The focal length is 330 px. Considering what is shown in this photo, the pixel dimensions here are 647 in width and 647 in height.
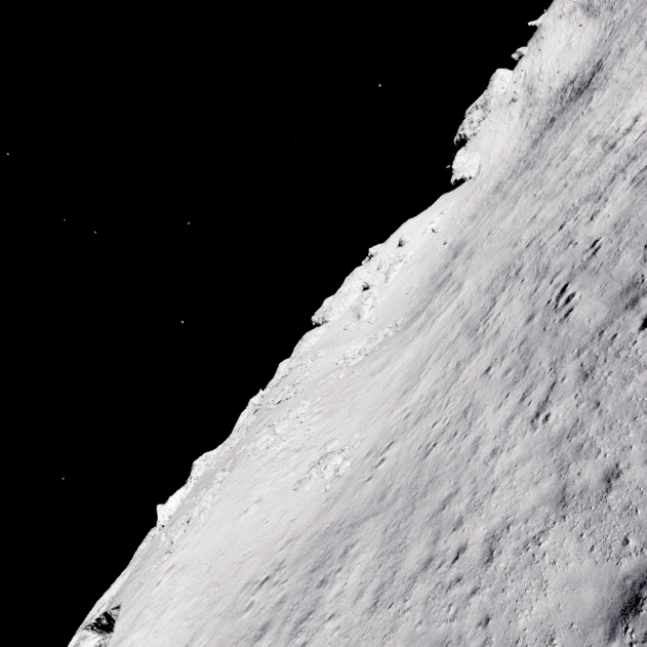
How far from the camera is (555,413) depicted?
31.6 feet

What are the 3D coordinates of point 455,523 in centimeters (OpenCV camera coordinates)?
(390, 588, 967)

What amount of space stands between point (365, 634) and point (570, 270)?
16364 millimetres

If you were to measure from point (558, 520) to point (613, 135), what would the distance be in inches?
1382

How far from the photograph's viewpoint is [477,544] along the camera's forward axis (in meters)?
8.46

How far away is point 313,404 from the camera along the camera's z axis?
3305 cm

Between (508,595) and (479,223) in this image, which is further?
(479,223)

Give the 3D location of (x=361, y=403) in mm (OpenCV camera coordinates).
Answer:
(3092, 6437, 26502)

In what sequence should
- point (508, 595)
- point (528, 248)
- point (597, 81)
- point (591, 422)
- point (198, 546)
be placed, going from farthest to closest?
point (597, 81)
point (198, 546)
point (528, 248)
point (591, 422)
point (508, 595)

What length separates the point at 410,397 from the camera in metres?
20.8

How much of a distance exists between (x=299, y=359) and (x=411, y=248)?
38509 millimetres

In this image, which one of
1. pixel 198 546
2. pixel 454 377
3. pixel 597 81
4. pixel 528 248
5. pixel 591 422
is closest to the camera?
pixel 591 422

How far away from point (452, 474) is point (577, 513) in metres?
4.86

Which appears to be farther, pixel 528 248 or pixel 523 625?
pixel 528 248

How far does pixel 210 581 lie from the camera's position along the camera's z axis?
784 inches

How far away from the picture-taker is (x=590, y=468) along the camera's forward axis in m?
7.49

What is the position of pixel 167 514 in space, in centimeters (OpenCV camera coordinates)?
(-1925, 2358, 4086)

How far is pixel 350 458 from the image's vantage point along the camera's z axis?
64.3ft

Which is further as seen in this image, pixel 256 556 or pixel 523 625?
pixel 256 556

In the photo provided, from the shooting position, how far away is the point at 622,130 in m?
26.9

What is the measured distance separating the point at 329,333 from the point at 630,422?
59727mm

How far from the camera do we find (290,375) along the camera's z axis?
53.3 meters

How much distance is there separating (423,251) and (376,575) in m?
67.8
